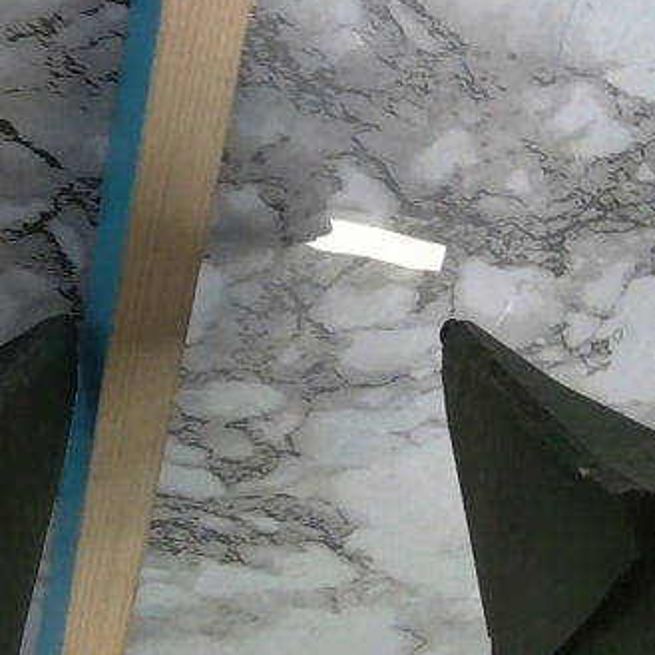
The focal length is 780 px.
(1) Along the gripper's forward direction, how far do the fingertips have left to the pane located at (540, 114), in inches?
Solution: About 2 inches
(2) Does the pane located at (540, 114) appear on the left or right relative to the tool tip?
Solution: Right
